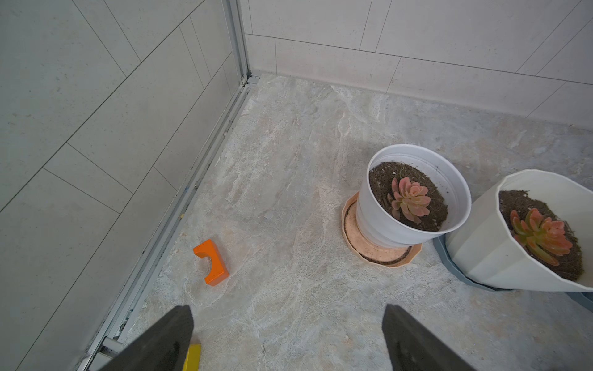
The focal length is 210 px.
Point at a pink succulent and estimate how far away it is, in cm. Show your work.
Location: (410, 200)
Opposite edges: (405, 217), (412, 182)
Apparent size = √((412 - 405)² + (217 - 182)²) = 36 px
Real size ≈ 4.7 cm
Distance from the camera = focal length × real size / apparent size = 210 × 4.7 / 36 = 27.4 cm
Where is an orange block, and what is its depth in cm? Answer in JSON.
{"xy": [204, 250], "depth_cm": 32.1}
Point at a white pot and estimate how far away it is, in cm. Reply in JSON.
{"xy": [485, 250], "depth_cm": 26.6}
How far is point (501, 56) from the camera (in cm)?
43.5
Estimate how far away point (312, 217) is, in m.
0.379
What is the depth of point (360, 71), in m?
0.529
